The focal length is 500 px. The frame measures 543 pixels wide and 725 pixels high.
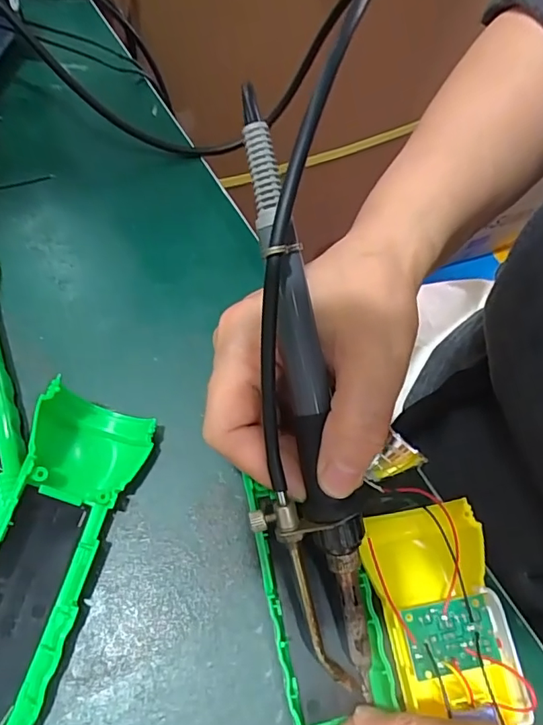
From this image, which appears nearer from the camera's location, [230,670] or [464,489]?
[230,670]

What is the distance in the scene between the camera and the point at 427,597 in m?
0.21

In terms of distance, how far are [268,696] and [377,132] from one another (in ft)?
2.21

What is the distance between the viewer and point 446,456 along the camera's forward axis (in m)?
0.31

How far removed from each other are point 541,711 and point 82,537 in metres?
0.21

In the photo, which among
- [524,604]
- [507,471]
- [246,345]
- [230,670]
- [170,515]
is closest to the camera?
[246,345]

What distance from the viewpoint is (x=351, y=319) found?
18.2cm

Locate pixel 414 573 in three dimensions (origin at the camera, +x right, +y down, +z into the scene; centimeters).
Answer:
(6.4, 9.6, 22.0)

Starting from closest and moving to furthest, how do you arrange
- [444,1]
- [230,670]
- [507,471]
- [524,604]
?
1. [230,670]
2. [524,604]
3. [507,471]
4. [444,1]

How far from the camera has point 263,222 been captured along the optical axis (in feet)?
0.56

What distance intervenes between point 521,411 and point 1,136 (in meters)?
0.35

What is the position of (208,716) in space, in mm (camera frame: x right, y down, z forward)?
(-26, 148, 194)

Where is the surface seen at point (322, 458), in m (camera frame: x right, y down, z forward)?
(0.017, 0.034, 0.171)

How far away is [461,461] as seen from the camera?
308 mm

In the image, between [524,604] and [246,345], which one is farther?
[524,604]

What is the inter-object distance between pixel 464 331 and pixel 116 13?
345 mm

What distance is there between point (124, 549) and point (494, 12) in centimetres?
33.5

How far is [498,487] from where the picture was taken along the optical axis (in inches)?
11.70

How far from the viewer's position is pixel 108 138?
0.33 m

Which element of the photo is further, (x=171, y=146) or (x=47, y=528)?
(x=171, y=146)

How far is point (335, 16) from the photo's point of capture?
0.940 feet

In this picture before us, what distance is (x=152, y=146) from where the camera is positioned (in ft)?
1.05
